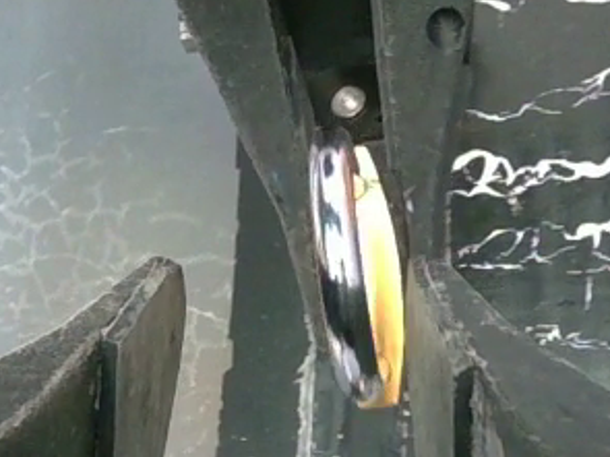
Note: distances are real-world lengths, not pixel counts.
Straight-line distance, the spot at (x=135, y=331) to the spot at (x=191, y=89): fifty centimetres.
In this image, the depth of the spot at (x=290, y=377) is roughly fifty centimetres.
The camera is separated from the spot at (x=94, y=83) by sixty-three centimetres.
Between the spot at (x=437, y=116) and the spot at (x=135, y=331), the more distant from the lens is the spot at (x=437, y=116).
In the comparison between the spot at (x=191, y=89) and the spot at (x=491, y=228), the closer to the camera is the spot at (x=491, y=228).
